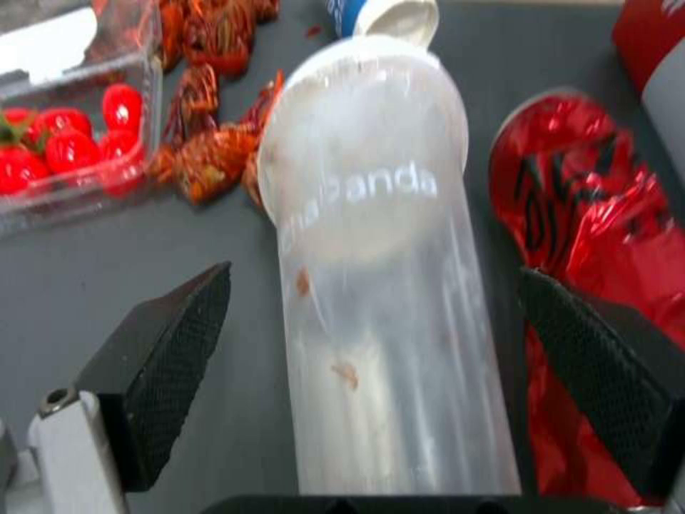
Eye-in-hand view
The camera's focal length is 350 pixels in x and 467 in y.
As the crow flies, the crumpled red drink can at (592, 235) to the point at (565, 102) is 5.5 cm.
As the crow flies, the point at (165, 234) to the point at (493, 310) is 18.9 cm.
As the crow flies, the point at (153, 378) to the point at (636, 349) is 10.8 cm.
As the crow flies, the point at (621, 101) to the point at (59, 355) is 36.4 cm.
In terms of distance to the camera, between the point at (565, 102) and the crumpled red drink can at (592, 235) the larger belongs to the point at (565, 102).
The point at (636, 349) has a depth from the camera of 7.6 cm.
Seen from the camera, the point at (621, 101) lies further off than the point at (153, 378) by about 16.2 cm.
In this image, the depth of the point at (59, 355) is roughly 17.3 cm.
